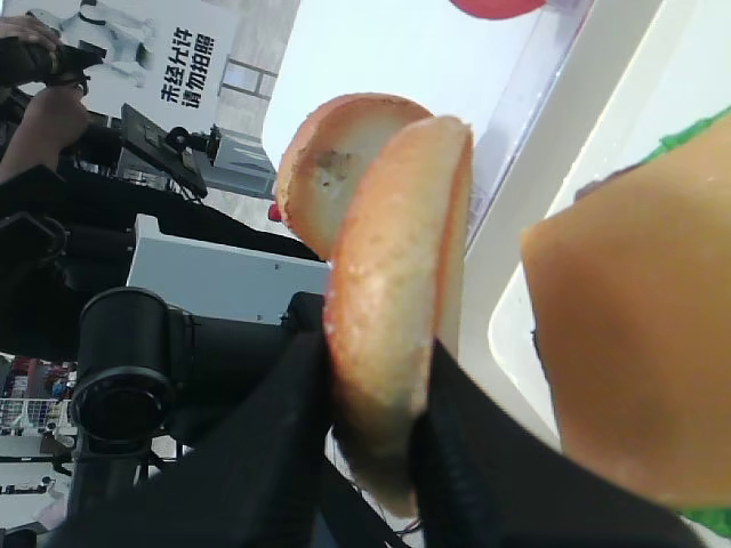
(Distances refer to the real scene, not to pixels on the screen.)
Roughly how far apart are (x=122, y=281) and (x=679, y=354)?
36.02 inches

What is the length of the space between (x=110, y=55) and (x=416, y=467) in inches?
122.43

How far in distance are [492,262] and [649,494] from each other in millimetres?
142

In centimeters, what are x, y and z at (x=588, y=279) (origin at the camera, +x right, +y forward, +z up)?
(6.6, 16.9, -0.7)

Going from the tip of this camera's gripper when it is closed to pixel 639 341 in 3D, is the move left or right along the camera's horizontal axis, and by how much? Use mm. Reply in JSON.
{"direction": "right", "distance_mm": 74}

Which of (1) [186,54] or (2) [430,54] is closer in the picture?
(2) [430,54]

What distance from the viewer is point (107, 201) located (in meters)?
1.098

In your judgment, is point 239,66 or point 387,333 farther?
point 239,66

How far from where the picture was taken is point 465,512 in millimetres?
60

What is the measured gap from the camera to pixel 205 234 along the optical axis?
1151mm

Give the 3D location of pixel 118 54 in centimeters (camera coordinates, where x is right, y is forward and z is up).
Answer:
(-123.0, 276.1, 99.4)

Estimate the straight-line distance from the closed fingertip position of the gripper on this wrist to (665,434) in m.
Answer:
0.080

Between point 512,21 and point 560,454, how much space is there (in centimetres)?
28.3

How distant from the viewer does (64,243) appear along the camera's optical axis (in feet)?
2.850

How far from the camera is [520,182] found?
10.04 inches

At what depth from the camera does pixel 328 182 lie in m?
0.282

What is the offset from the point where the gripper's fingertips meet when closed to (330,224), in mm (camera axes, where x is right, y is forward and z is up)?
(-19, 169, 42)

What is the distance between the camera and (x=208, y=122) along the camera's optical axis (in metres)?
3.108

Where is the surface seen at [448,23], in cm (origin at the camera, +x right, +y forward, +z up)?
(5.1, 35.9, 14.9)

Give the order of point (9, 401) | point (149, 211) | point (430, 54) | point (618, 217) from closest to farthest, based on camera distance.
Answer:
point (618, 217) < point (430, 54) < point (149, 211) < point (9, 401)

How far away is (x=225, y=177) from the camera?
1327 mm

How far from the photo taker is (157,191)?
1200 mm

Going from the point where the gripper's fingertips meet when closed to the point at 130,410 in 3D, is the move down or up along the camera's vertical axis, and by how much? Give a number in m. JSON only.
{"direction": "down", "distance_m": 0.077}

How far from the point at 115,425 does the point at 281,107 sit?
0.384 m

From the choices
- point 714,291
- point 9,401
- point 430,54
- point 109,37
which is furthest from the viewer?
point 9,401

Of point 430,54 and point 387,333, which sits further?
point 430,54

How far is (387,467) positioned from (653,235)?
10.1 cm
